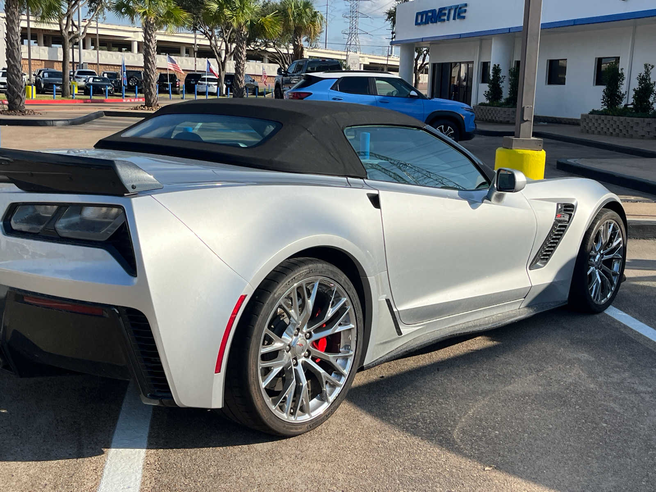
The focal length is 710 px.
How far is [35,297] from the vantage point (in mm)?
2723

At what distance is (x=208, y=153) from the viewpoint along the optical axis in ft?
11.7

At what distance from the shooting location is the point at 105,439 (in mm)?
3082

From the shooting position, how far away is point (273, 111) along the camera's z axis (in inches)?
151

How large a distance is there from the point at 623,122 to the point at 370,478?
2003 cm

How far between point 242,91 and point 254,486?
3221 cm

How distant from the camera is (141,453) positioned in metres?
2.96

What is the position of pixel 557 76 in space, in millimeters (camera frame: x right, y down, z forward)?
(9160, -6786, 28438)

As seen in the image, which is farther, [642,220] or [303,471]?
[642,220]

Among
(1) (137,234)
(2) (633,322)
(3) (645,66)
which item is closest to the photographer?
(1) (137,234)

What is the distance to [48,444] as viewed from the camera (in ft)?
9.89

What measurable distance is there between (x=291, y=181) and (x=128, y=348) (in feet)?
3.44

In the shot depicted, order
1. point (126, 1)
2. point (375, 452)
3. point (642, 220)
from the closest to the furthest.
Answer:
point (375, 452), point (642, 220), point (126, 1)

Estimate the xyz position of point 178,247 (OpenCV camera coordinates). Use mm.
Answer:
(-550, 7, 2615)

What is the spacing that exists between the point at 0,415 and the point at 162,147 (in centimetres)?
151

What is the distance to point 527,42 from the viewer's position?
9.02m

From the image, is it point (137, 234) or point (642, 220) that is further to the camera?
point (642, 220)

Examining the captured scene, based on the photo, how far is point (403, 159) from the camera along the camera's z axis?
3.95 m

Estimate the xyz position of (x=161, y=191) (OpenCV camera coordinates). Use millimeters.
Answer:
(-631, -208, 2701)

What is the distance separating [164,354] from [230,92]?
57267 millimetres

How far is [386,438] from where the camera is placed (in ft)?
10.4

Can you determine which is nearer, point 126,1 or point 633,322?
point 633,322

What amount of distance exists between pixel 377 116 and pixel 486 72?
97.6ft
